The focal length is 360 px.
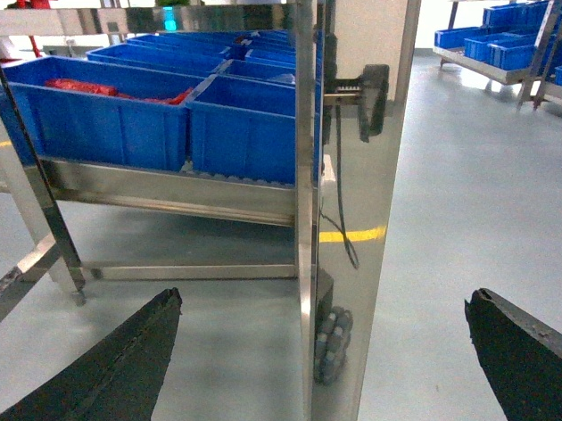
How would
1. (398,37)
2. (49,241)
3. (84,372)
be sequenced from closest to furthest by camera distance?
(84,372) < (398,37) < (49,241)

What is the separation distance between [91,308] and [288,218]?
1.811 feet

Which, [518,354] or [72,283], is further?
[72,283]

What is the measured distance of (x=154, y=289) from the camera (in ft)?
3.180

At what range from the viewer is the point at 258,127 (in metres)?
0.842

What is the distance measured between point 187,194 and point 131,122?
0.679ft

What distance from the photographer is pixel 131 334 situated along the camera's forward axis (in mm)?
80

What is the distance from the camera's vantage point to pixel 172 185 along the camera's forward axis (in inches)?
34.30

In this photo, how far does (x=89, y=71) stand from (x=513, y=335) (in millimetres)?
1266

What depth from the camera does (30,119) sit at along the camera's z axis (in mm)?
819

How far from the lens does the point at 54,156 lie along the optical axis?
2.870 ft

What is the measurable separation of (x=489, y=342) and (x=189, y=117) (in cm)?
84.6

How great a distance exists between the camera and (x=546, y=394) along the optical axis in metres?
0.070

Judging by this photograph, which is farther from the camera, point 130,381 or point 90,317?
point 90,317

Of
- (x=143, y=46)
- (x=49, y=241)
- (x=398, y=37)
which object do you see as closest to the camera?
(x=398, y=37)

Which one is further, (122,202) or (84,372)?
(122,202)

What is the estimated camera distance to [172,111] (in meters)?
0.810

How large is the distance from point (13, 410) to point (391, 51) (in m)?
0.159

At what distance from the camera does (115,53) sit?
1364mm

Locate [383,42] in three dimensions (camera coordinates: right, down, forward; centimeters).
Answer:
(4.1, -6.8, 14.4)

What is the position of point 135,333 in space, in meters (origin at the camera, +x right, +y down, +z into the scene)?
(-0.033, 0.028, 0.081)

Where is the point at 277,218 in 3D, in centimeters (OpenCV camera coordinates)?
(-0.8, 2.3, 91.7)

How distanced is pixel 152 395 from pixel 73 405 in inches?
1.11
